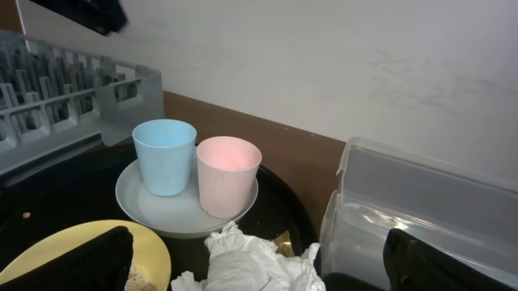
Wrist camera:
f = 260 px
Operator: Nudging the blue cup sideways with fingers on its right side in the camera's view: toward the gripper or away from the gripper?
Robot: away from the gripper
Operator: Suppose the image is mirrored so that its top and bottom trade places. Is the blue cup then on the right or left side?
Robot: left
